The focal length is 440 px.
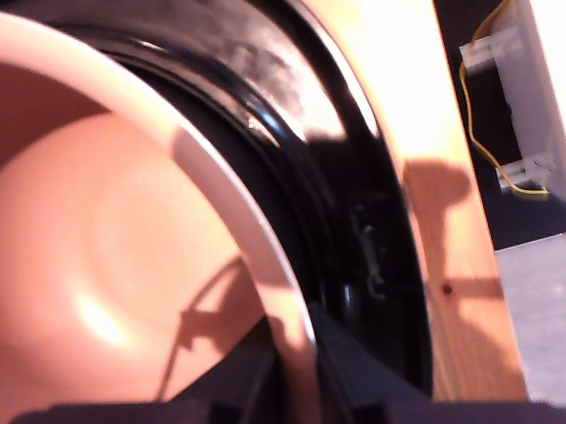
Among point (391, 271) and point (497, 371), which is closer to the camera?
point (391, 271)

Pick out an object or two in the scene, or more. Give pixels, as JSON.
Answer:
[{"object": "yellow cable", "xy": [486, 151]}]

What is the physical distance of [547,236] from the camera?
0.749 m

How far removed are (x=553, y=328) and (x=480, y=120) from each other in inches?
15.05

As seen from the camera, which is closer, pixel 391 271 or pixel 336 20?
pixel 391 271

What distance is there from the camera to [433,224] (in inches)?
11.22

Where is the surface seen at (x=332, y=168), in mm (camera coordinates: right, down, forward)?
(14, -13, 127)

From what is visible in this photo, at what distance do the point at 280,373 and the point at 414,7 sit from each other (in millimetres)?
236

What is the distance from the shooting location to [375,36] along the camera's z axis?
0.877 ft

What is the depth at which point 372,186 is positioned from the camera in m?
0.125

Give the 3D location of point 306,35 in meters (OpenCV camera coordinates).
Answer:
(0.007, -0.049, 0.123)

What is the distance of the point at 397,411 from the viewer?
0.184 ft

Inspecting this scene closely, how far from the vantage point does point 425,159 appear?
0.277m

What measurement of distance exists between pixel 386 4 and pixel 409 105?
0.060 meters

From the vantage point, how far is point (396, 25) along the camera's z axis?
264mm

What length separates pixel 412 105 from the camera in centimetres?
27.1

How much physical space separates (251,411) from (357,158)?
0.240ft
